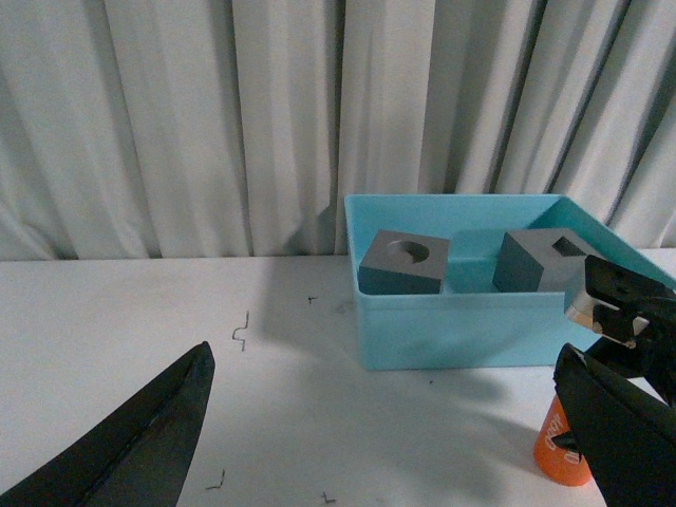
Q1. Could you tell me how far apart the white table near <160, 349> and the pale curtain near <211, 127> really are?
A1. approx 27.0 cm

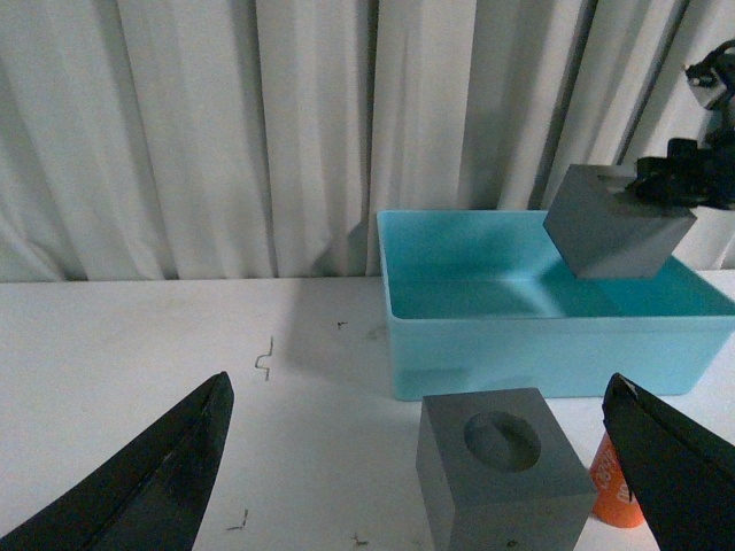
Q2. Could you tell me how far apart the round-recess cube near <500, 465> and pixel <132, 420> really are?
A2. approx 32.6 cm

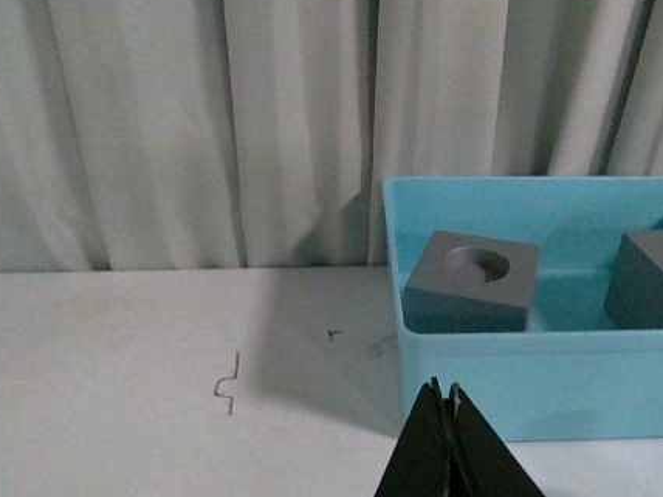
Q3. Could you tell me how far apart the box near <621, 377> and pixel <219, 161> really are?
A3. approx 37.5 cm

